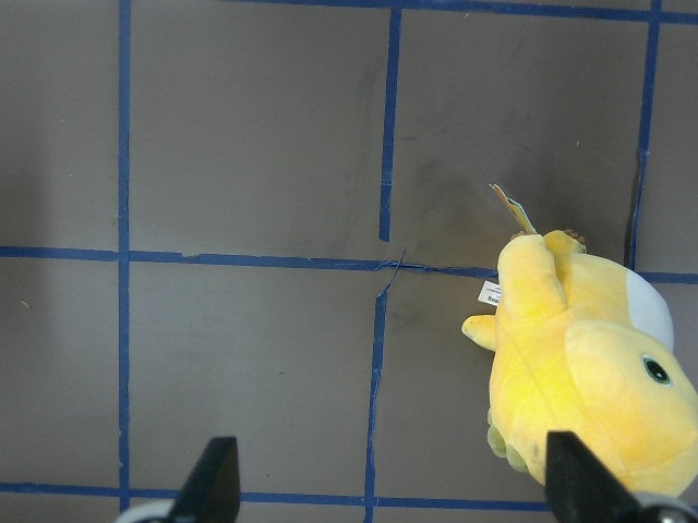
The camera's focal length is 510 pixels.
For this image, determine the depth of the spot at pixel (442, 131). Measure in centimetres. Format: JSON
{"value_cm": 46}

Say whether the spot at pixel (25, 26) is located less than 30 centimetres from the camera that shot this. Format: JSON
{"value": false}

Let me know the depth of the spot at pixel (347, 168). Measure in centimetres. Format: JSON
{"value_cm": 47}

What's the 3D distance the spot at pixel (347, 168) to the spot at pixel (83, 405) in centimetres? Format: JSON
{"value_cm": 34}

